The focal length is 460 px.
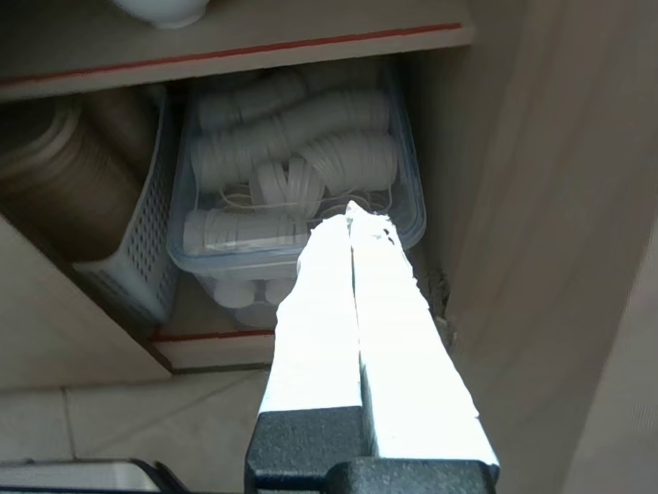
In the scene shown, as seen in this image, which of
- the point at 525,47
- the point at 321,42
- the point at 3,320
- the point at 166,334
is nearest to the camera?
the point at 525,47

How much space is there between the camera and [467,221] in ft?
1.456

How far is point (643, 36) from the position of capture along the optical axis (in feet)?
0.587

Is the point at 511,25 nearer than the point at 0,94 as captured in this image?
Yes

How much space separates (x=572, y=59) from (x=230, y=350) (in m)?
0.589

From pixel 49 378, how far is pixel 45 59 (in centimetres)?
48.4

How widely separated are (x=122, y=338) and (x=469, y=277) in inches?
16.76

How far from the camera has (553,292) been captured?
11.37 inches

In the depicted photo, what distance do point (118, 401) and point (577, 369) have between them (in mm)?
705

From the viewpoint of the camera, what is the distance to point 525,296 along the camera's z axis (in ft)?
1.088

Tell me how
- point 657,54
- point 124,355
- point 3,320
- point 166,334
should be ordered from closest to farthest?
point 657,54, point 3,320, point 124,355, point 166,334

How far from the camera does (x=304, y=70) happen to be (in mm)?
693

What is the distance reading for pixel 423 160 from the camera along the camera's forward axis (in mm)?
590

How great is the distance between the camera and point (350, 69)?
27.28 inches

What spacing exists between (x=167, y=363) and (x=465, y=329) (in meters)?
0.435

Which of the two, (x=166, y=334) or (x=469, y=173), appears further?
(x=166, y=334)

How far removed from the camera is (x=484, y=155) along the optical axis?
14.64 inches

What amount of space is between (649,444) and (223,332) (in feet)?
1.834

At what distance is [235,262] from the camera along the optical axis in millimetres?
519

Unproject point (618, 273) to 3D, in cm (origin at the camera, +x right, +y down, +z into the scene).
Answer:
(13.6, 1.3, 21.9)

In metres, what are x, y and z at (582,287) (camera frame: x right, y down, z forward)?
(0.138, 0.022, 0.254)

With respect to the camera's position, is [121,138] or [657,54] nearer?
[657,54]

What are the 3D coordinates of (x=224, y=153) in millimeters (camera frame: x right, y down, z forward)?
(-144, -127, 627)
